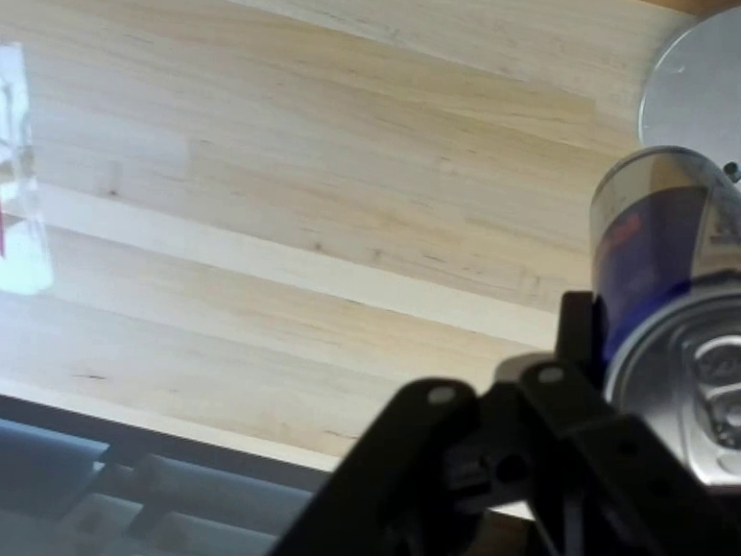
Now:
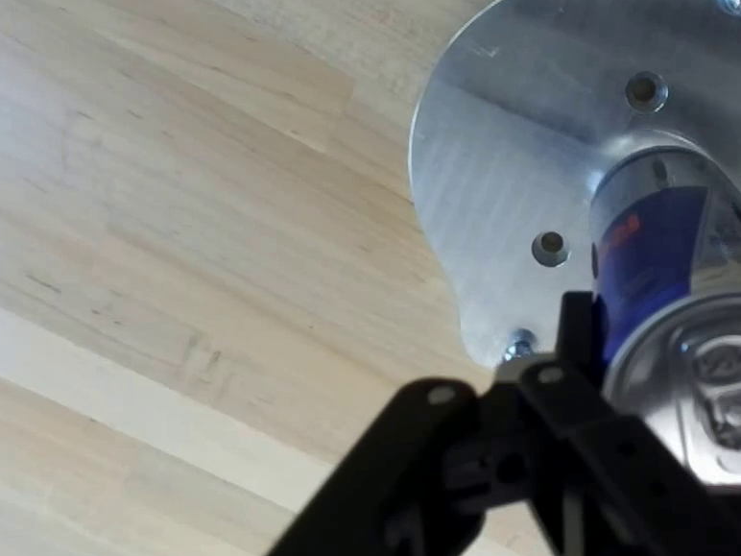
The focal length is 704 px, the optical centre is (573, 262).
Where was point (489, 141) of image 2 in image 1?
[684, 120]
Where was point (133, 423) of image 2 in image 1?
[496, 328]
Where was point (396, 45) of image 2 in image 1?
[616, 76]
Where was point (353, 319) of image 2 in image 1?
hidden
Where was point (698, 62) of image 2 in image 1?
out of view
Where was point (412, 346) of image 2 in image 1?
hidden
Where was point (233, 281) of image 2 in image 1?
[542, 233]
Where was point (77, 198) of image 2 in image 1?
[447, 206]
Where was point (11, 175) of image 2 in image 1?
[409, 201]
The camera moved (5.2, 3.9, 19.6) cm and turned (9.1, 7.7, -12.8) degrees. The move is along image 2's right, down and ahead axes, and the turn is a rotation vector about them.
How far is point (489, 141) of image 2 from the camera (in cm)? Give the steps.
Same point in image 1: (684, 120)
Lens distortion: small
Without the rotation = (684, 120) rotated by (-9.1, -7.7, 12.8) degrees = (603, 251)
Shift in x = 603 − 489 = 114 px
Pixels from centre = 603 − 573 = 30 px
Depth = (focal length × move right − pixels from centre × move ahead) ÷ shift = (704 × 5.2 − 30 × 19.6) ÷ 114 = (3660.8 − 588) ÷ 114 = 3072.8 ÷ 114 = 27.0 cm
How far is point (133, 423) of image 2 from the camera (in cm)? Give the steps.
Same point in image 1: (496, 328)
Lens distortion: small
Without the rotation = (496, 328) rotated by (-9.1, -7.7, 12.8) degrees = (369, 415)
Shift in x = 369 − 133 = 236 px
Pixels from centre = 369 − 573 = -204 px
Depth = (focal length × move right − pixels from centre × move ahead) ÷ shift = (704 × 5.2 − (-204) × 19.6) ÷ 236 = (3660.8 − (-3998.4)) ÷ 236 = 7659.2 ÷ 236 = 32.5 cm
